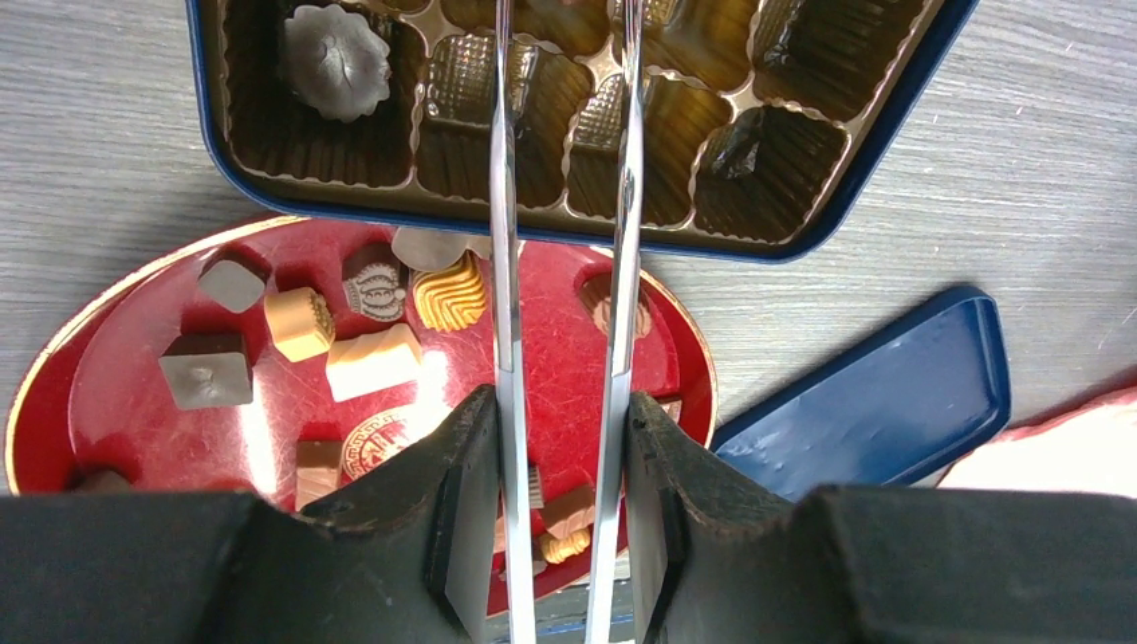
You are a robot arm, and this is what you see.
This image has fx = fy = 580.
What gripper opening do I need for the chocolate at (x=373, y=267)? A grasp on the chocolate at (x=373, y=267) requires a jaw opening of about 0.8 inches.
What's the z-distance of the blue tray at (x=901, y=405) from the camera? The z-distance from the camera to the blue tray at (x=901, y=405) is 15.0 inches.
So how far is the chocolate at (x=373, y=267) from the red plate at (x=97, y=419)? The distance separating the chocolate at (x=373, y=267) and the red plate at (x=97, y=419) is roughly 5.6 inches.
